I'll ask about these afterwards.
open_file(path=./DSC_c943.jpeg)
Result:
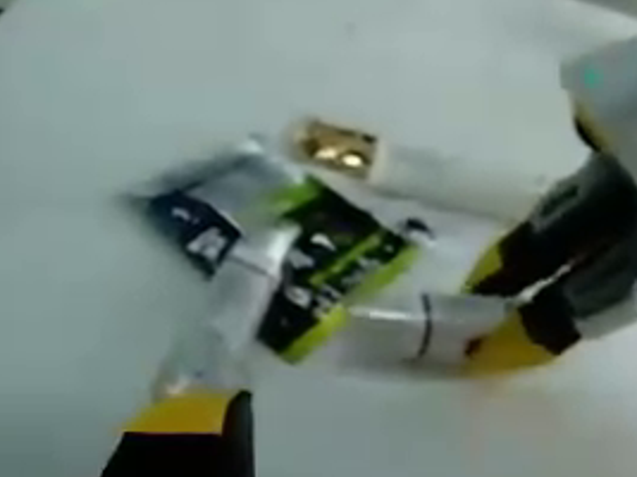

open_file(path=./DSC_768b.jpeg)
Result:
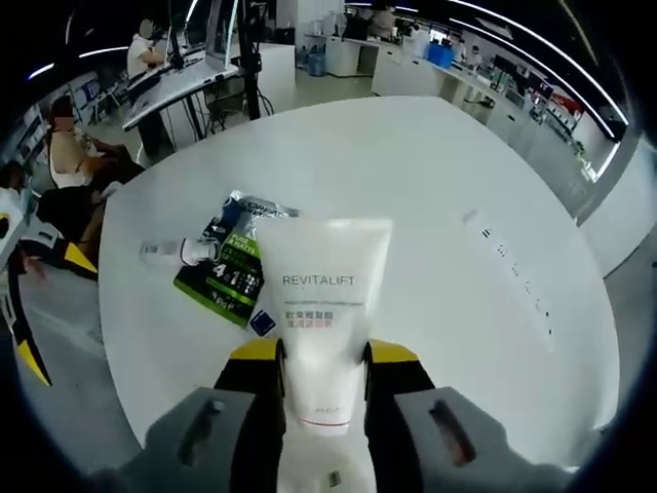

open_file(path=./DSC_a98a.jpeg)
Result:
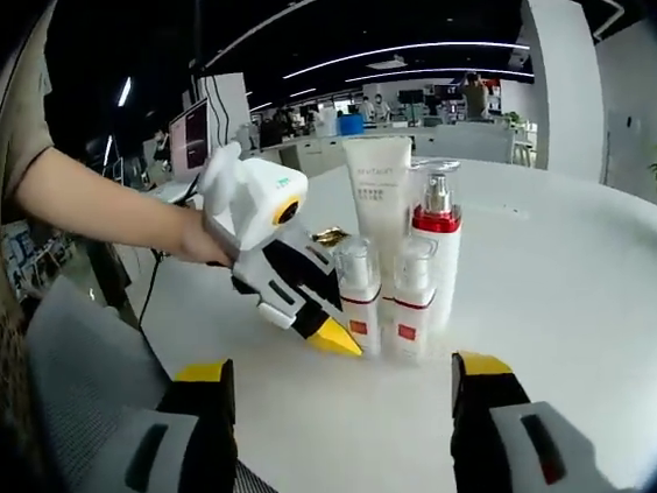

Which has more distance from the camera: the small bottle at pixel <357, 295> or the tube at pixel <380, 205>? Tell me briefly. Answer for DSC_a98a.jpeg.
The tube, I'd say.

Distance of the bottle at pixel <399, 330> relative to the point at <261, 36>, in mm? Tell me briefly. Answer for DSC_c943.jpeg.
Around 393 mm.

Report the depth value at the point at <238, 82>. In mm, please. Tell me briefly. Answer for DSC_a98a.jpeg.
The point at <238, 82> sits about 3778 mm away.

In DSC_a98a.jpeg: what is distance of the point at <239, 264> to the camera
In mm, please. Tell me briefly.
Looks like 187 mm.

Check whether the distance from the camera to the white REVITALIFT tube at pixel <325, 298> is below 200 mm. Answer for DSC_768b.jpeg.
yes

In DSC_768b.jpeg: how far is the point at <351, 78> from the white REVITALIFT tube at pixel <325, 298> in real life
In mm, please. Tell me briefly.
roughly 3770 mm

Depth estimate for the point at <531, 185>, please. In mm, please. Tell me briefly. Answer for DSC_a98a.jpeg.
Depth: 551 mm.

